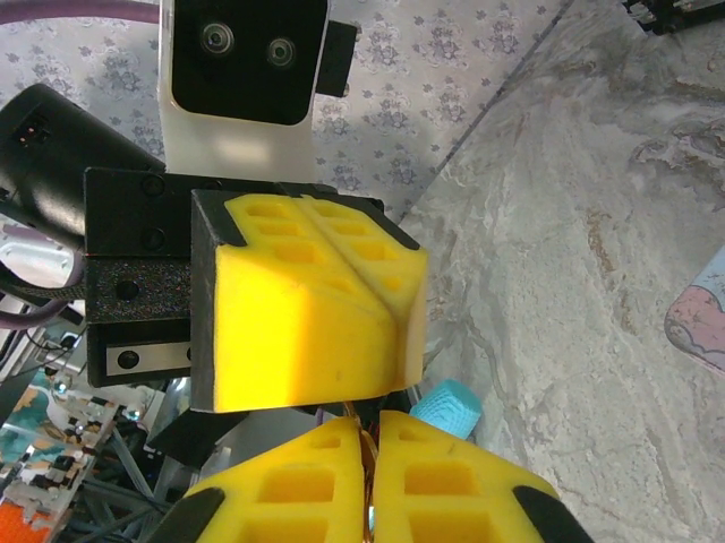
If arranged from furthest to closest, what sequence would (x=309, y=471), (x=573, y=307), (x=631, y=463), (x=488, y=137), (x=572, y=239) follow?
(x=488, y=137), (x=572, y=239), (x=573, y=307), (x=631, y=463), (x=309, y=471)

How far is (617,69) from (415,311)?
0.452 meters

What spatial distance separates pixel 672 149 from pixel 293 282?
34.5 centimetres

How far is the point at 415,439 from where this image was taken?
0.260 feet

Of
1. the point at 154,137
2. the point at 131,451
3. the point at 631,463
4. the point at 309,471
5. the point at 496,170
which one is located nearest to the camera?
the point at 309,471

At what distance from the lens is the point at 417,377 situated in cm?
9.1

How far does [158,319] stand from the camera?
0.440 feet

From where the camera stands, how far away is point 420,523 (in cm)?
5.8

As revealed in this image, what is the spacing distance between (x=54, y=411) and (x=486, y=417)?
4.156 metres

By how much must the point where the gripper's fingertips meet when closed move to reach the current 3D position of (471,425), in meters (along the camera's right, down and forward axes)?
(0.079, 0.079, 0.234)

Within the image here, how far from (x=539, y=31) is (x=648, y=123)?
357mm

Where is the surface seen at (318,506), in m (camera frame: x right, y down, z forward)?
(-0.006, 0.032, 0.060)

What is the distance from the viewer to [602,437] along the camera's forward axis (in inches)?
9.99

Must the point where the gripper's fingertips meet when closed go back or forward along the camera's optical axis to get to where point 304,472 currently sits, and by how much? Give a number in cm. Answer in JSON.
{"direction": "back", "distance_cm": 2.2}

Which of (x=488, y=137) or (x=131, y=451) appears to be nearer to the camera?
(x=488, y=137)

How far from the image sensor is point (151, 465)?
130.34 inches

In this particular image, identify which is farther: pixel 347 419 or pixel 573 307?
pixel 573 307

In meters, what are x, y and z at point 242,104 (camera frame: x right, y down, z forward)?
(-0.037, -0.051, 0.135)

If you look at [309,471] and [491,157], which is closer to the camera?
[309,471]

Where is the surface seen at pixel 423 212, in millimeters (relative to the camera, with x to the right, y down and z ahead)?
(83, -84, 623)

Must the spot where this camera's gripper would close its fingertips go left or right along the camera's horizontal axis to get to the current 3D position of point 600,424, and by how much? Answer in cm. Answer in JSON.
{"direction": "right", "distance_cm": 13.8}

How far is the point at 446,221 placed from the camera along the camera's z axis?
54.9cm

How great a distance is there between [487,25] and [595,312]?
0.485m

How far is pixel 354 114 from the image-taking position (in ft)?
2.088

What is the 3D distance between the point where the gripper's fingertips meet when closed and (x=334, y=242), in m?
0.043

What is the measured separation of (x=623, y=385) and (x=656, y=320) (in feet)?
0.144

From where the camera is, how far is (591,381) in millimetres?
278
